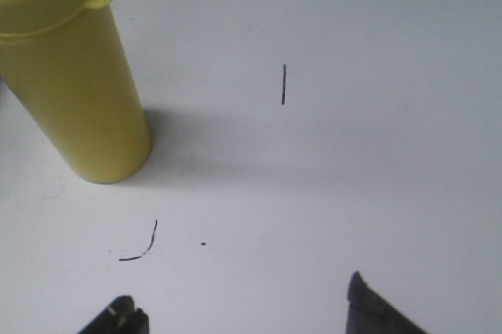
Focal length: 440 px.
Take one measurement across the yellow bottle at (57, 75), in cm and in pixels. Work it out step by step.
Actual span ≈ 6.2 cm
Edge pixels: (22, 102), (116, 31)
Span in pixels = √((116 − 22)² + (102 − 31)²) = 118 px
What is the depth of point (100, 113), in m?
0.24
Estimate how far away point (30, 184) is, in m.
0.31
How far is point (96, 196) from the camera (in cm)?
31.2
